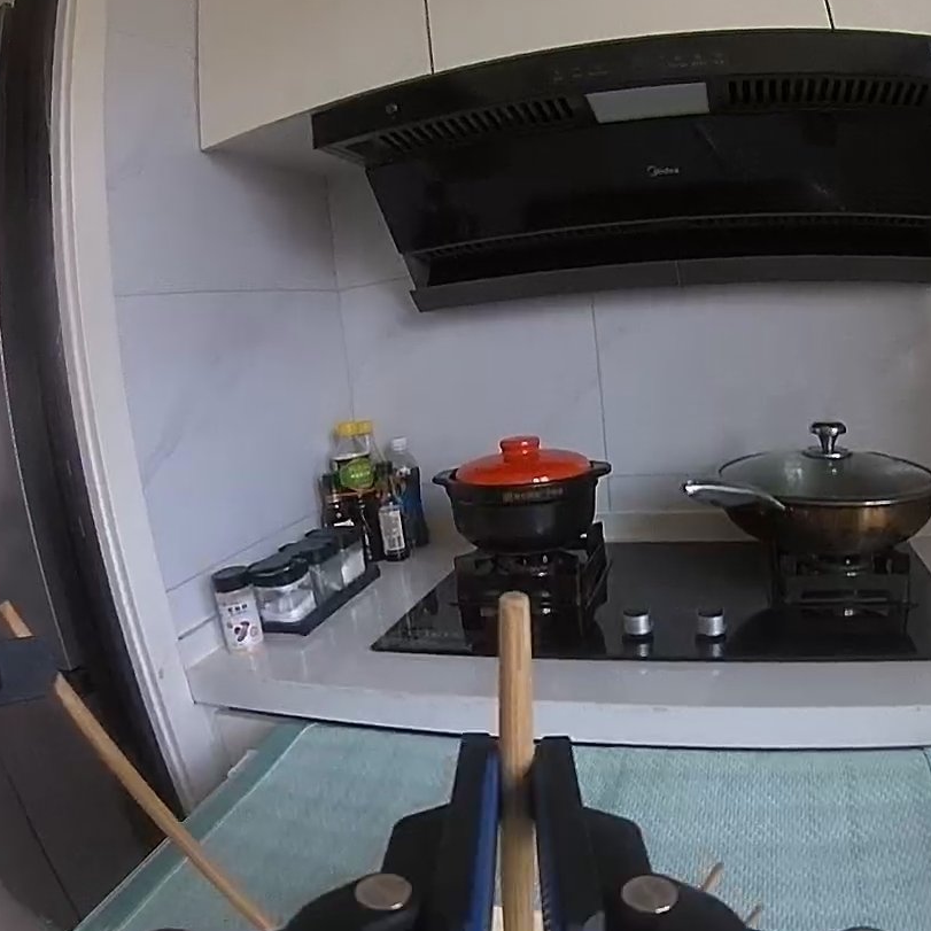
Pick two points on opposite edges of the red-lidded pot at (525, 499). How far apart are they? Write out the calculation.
Actual size: about 17.0 cm
Opposite edges: (496, 551), (534, 436)
Size in pixels = sqrt((534 - 496)^2 + (551 - 436)^2) = 121 px
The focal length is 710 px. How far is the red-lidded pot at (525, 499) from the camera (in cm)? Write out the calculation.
Depth = focal length * actual size / size in pixels = 710 * 17.0 / 121 = 99.8 cm
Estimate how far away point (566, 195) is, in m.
0.941
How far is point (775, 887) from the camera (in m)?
0.503
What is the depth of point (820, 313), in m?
1.038
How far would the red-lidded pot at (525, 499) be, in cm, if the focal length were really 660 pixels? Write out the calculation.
Depth = focal length * actual size / size in pixels = 660 * 17.0 / 121 = 92.7 cm
